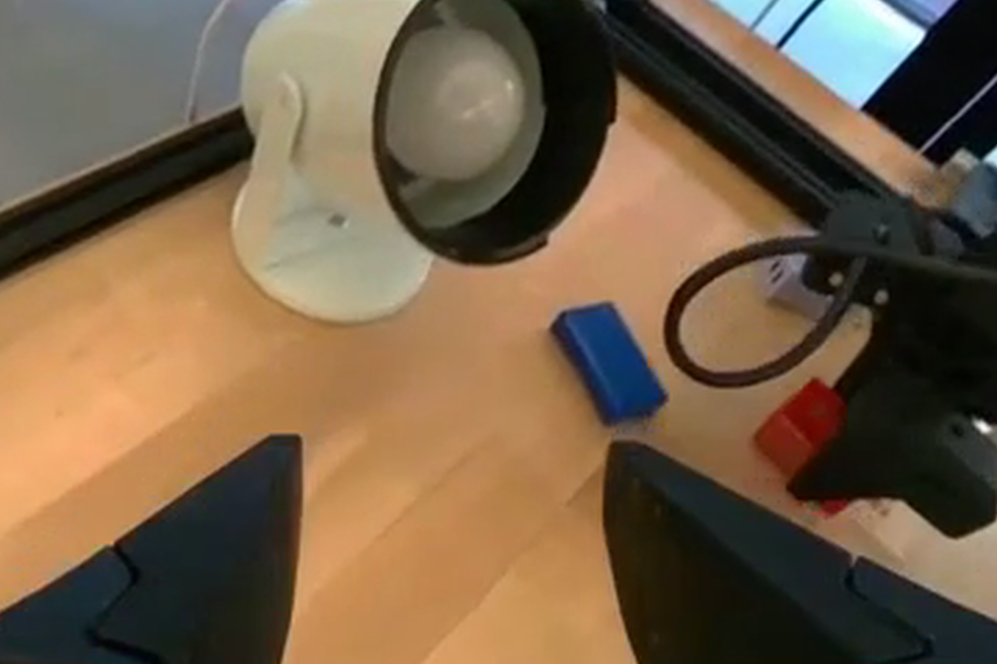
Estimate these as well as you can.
Q: In a NumPy image array indexed as img[row, col] with row 0 at the top, is the row index of the red charger block at (792, 434) smaller than that of the small blue block at (590, 329)?
A: No.
Q: If someone wants to set a spoon beside the red charger block at (792, 434) on the side opposite the gripper, which side, right or left, in the camera's view should they use?
A: Right.
Q: If the centre marker had to be moved to sit on the red charger block at (792, 434), should the marker go left or right?
A: Right.
